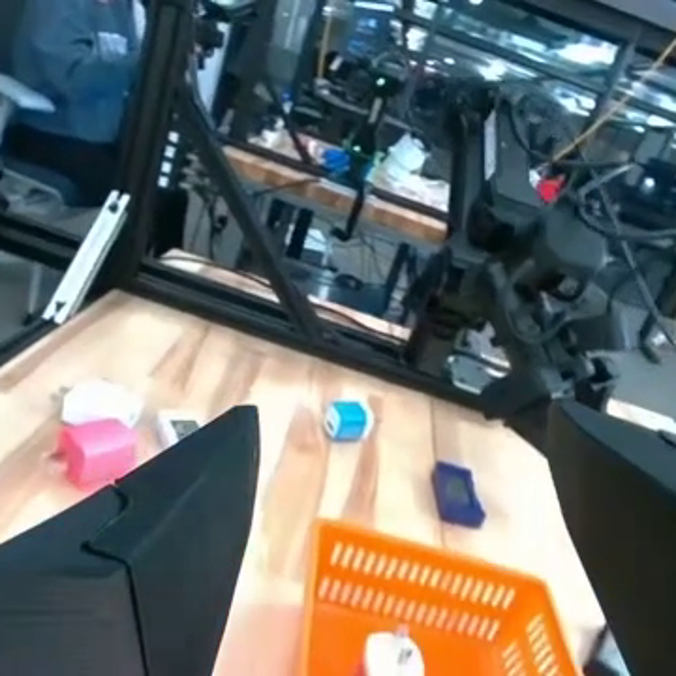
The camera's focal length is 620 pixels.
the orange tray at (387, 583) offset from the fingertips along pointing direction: 201 mm
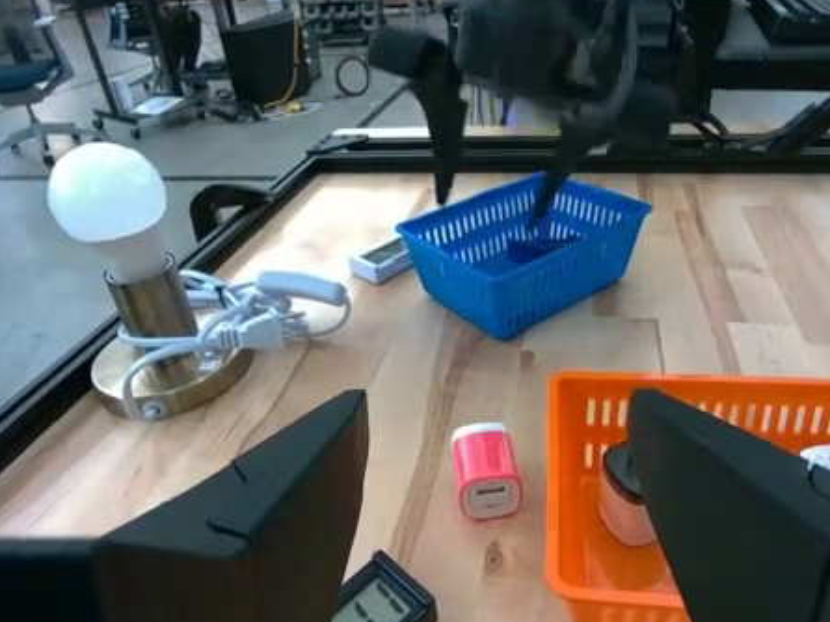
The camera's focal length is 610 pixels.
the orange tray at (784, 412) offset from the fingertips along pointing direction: 135 mm
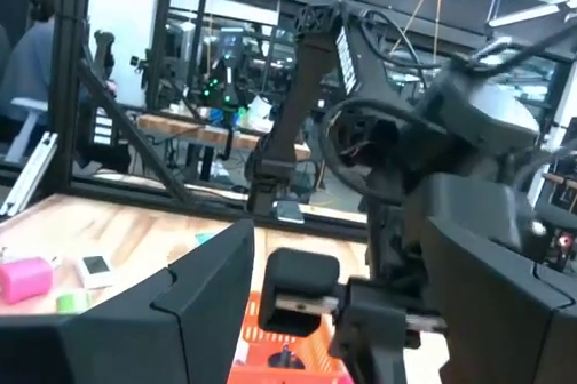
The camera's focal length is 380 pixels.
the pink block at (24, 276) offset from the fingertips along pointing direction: 217 mm
